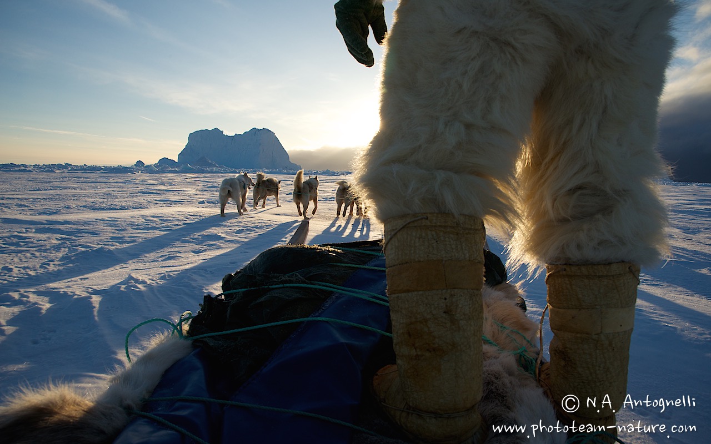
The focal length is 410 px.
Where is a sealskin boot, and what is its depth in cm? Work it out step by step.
Pixel: (435, 326)
Edge pixels: (435, 213), (435, 441)
Apparent size = 441 - 213 = 228 px
Real size: about 34.0 cm
Distance = focal length * real size / apparent size = 410 * 34.0 / 228 = 61.1 cm
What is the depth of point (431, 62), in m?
0.640
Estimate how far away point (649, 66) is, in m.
0.646
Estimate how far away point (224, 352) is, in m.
0.768
